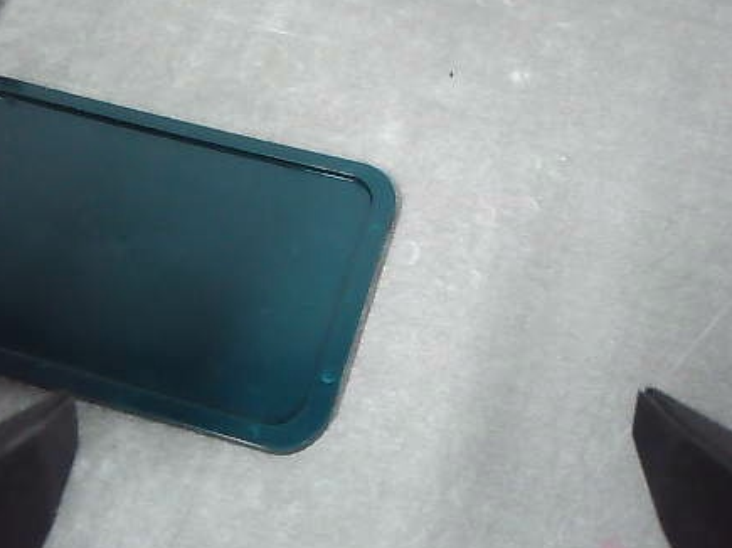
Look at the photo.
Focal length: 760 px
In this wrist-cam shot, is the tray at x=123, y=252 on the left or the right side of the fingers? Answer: left
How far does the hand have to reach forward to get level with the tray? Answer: approx. 265 mm
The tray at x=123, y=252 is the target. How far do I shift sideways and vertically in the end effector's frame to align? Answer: 122 mm left, 82 mm down
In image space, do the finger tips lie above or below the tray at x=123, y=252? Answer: below
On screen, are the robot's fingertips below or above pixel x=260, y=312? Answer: below
